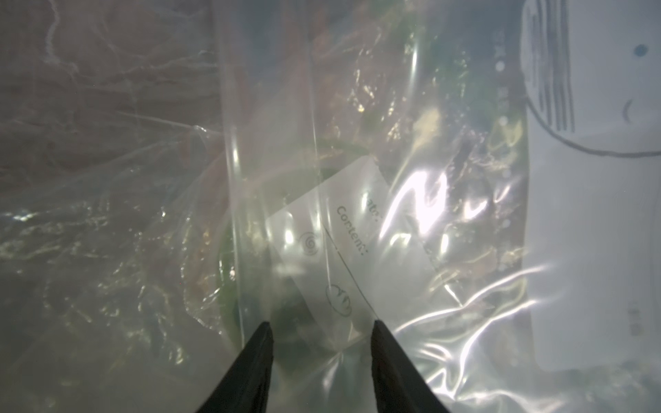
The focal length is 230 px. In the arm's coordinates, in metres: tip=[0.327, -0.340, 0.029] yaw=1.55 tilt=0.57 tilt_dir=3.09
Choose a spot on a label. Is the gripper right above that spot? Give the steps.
Label: pixel (349, 250)
Going straight down, the gripper lands at: (323, 327)
Gap right in the image ≈ 0.012 m
Gap up in the image ≈ 0.031 m
Image right, in the arm's axes = (cos(yaw), sin(yaw)) = (cos(1.55), sin(1.55)) = (0.021, 1.000)
Image up, in the arm's axes = (-sin(yaw), cos(yaw)) = (-1.000, 0.021)
Move = gap right × image right + gap up × image up = 0.012 × (0.021, 1.000) + 0.031 × (-1.000, 0.021) = (-0.031, 0.013) m
Goal = tip + move = (0.327, -0.340) + (-0.031, 0.013) = (0.296, -0.327) m
Length of the move = √((-0.031)² + 0.013²) = 0.034 m
Lined up (within 0.02 m)? 0.034 ≥ 0.02, so no
